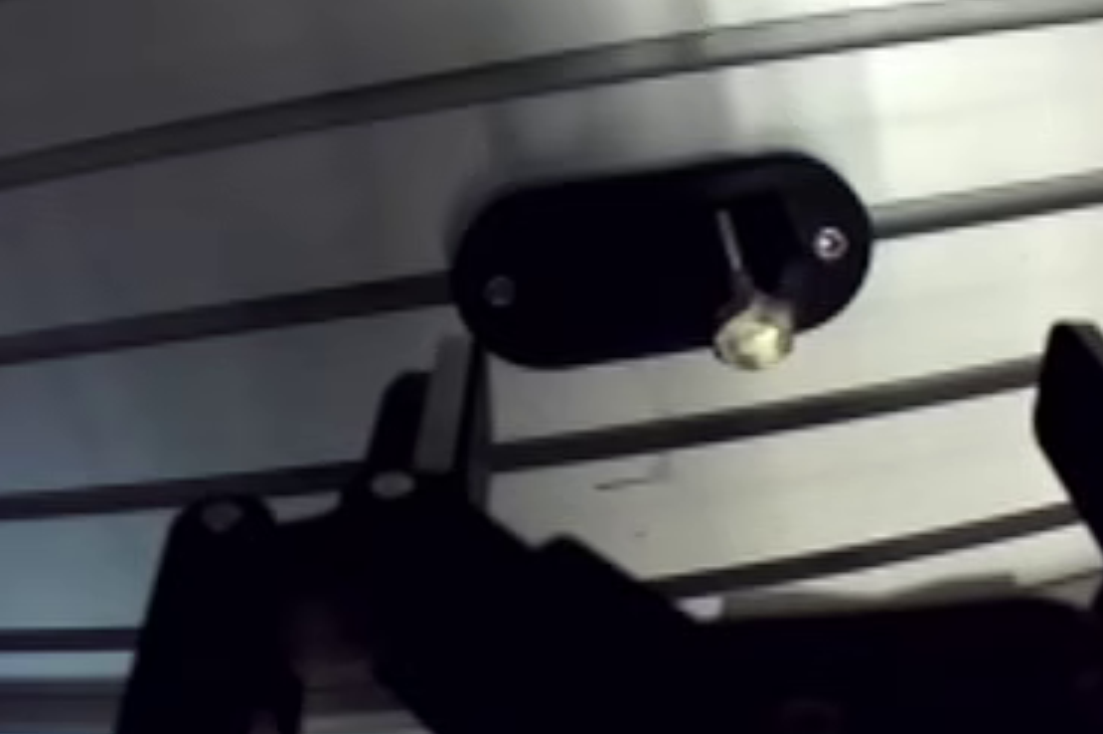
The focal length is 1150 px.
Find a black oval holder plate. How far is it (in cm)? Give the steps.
Location: (594, 281)
Edge pixels: (451, 290), (871, 233)
Span in pixels = √((871 - 451)² + (290 - 233)²) = 424 px
True span ≈ 10.4 cm
Distance = focal length · true span / span in pixels = 1150 · 10.4 / 424 = 28.2 cm
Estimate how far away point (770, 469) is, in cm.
30.5
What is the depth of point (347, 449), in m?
0.304
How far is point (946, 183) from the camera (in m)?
0.282
